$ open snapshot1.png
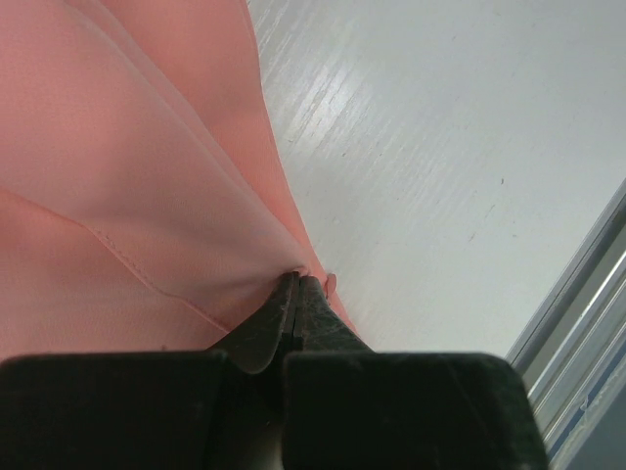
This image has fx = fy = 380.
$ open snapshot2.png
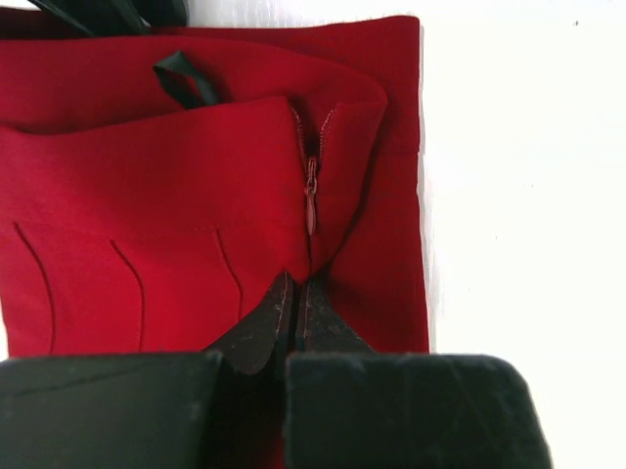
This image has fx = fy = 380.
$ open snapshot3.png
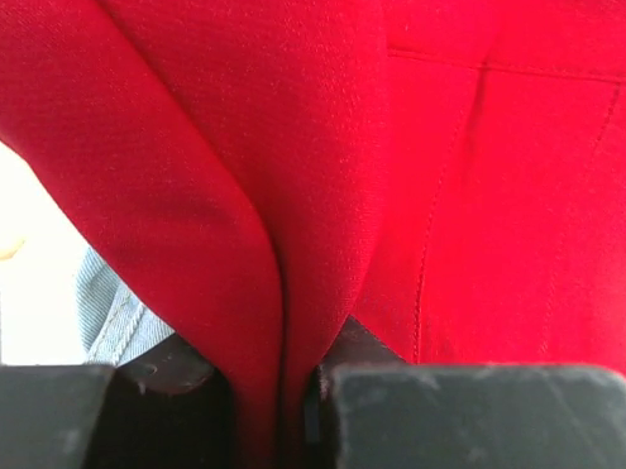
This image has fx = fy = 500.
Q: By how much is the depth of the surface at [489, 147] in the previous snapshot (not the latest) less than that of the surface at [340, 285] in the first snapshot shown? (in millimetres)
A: 44 mm
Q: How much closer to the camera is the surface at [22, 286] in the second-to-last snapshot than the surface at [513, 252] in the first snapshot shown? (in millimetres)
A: 27 mm
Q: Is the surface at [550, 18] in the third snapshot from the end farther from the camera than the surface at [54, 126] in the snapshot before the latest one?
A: yes
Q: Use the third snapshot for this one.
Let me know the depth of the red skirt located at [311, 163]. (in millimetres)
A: about 90 mm
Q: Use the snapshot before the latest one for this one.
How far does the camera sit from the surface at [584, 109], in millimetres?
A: about 114 mm
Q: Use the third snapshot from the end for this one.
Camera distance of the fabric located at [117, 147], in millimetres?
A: about 120 mm
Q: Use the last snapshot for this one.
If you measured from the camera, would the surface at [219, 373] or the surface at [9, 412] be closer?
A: the surface at [9, 412]
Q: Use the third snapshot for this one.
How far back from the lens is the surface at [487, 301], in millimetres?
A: about 183 mm
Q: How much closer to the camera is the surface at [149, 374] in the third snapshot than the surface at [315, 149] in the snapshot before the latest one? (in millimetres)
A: 60 mm
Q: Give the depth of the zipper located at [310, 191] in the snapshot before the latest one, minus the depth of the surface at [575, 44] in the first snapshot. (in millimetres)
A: -45 mm
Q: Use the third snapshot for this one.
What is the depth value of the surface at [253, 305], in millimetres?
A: about 85 mm
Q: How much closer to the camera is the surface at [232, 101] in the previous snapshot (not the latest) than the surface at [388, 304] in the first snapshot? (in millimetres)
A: 46 mm
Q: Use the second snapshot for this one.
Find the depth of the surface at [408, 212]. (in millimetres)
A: about 134 mm
